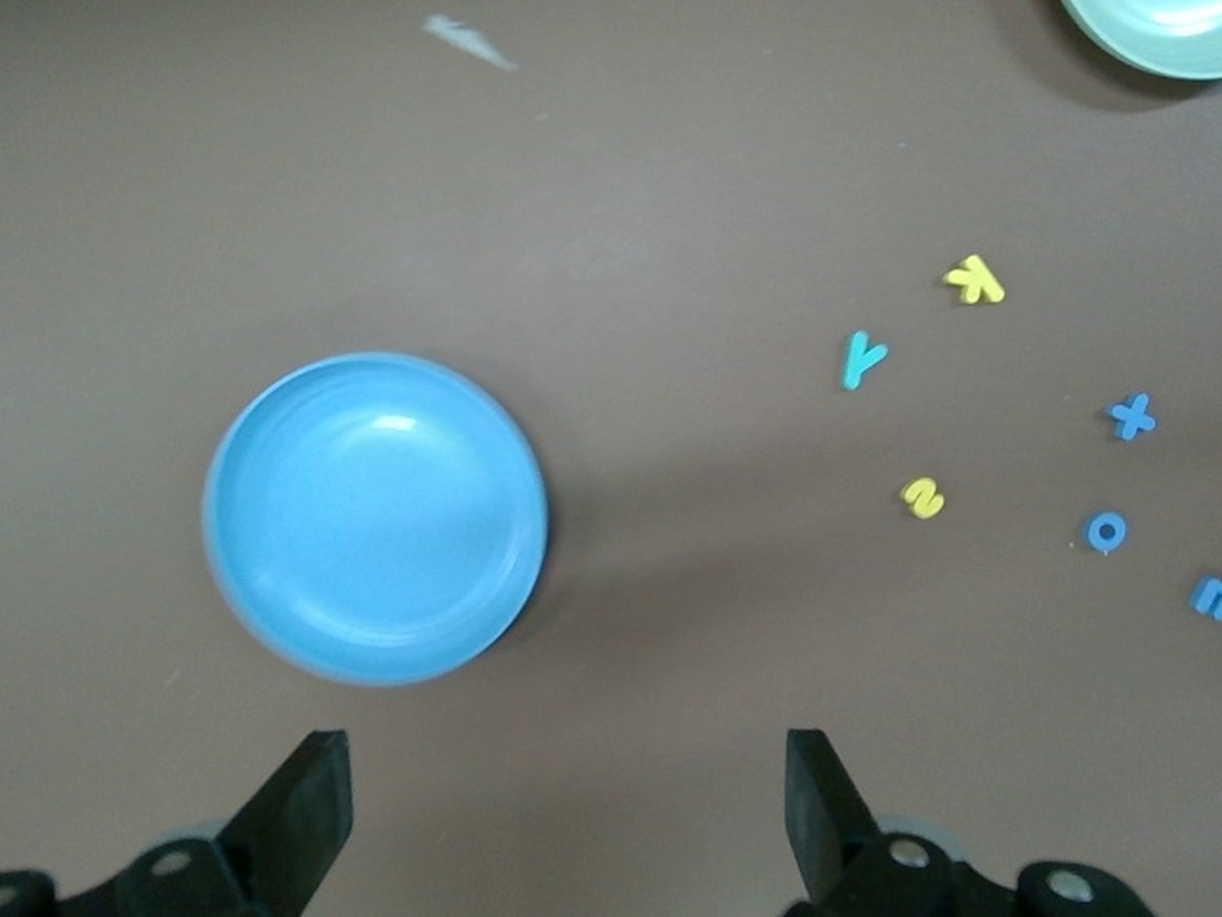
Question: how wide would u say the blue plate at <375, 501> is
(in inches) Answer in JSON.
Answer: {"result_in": 7.8}

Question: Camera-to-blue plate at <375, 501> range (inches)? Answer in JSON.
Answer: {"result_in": 17.7}

